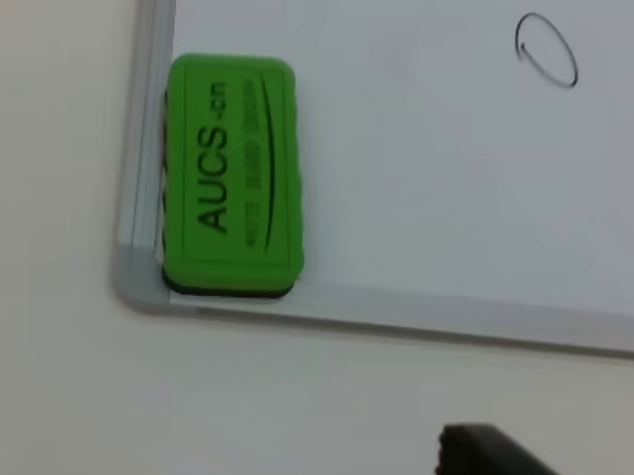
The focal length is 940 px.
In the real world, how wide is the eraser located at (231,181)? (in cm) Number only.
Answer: 5.9
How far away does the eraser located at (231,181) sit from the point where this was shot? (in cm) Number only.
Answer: 40.3
